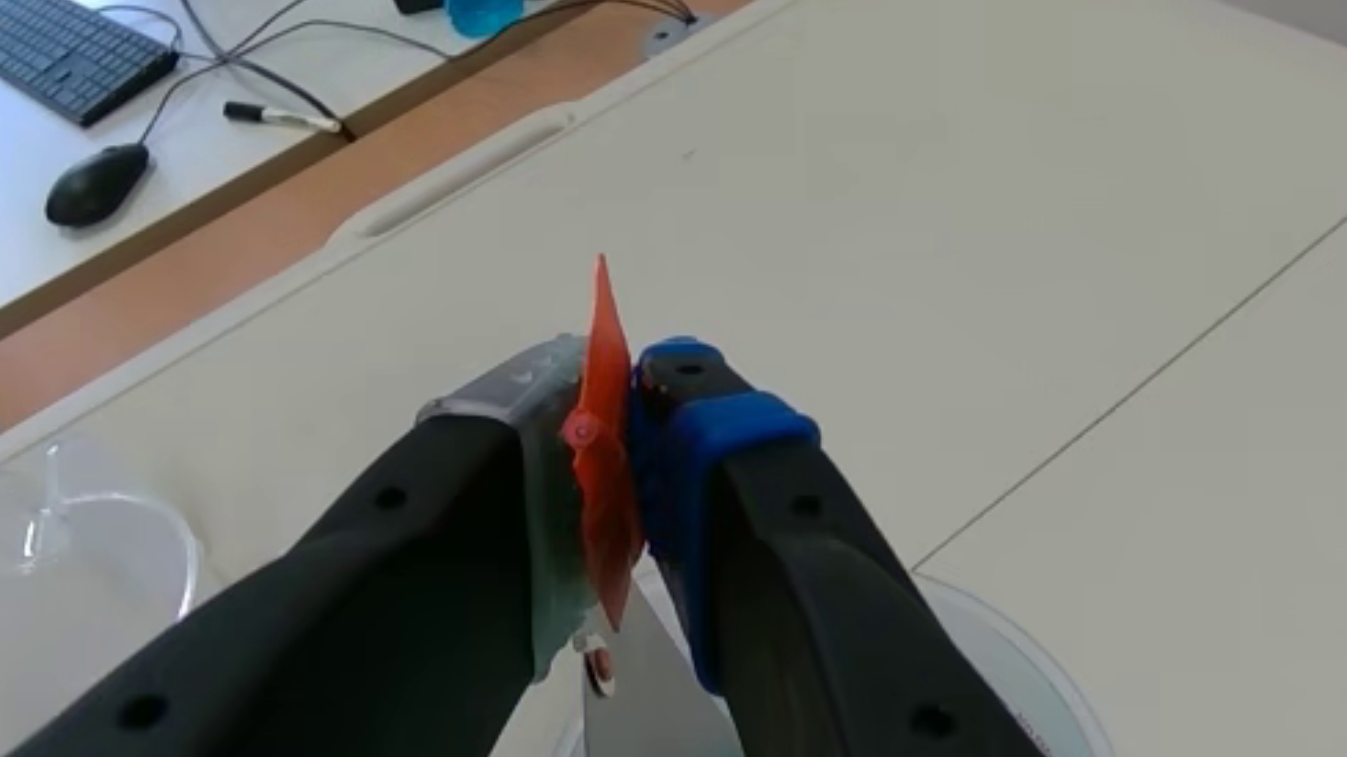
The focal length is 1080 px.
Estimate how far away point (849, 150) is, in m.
0.423
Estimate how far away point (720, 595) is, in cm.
10.2
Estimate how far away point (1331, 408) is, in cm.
30.7
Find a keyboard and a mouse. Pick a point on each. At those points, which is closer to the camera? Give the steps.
Keyboard: at (72, 59), depth ~ 107.0 cm
Mouse: at (92, 191), depth ~ 88.0 cm
Depths: 88.0 < 107.0
Answer: mouse
